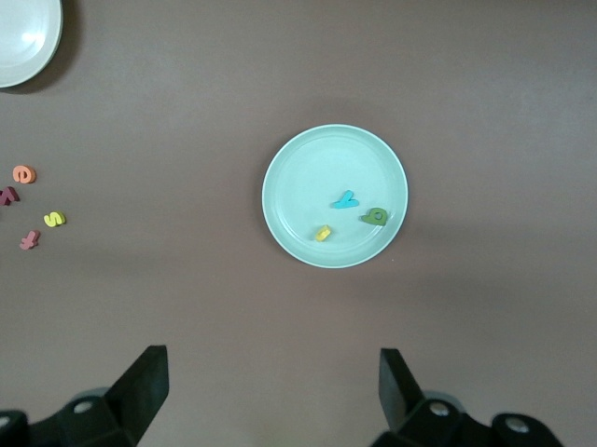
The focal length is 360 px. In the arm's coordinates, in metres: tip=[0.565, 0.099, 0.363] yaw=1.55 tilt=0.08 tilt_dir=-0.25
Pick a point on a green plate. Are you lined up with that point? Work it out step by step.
Green plate: pixel (317, 168)
Spot straight below the gripper: (295, 217)
Gap right in the image ≈ 0.032 m
Gap up in the image ≈ 0.069 m
Image right, in the arm's axes = (cos(yaw), sin(yaw)) = (cos(1.55), sin(1.55)) = (0.021, 1.000)
Image up, in the arm's axes = (-sin(yaw), cos(yaw)) = (-1.000, 0.021)
Move = gap right × image right + gap up × image up = 0.032 × (0.021, 1.000) + 0.069 × (-1.000, 0.021) = (-0.068, 0.033) m
Target = tip + move = (0.565, 0.099) + (-0.068, 0.033) = (0.497, 0.132) m
Distance to move = √((-0.068)² + 0.033²) = 0.076 m
Lined up (within 0.02 m)? 0.076 ≥ 0.02, so no
